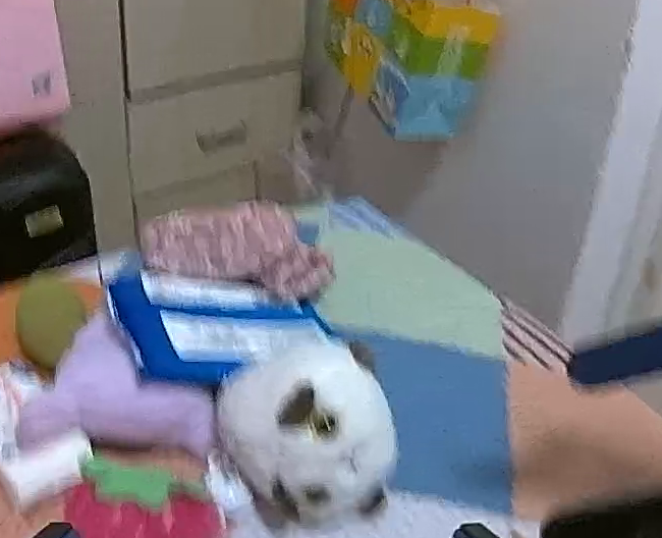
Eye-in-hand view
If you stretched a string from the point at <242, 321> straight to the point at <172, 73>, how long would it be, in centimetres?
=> 91
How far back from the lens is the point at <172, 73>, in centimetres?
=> 120
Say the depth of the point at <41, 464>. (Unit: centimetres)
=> 31
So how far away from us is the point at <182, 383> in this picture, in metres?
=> 0.34
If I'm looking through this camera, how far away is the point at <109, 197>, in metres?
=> 1.22
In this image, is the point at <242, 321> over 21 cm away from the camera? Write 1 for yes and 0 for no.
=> 1
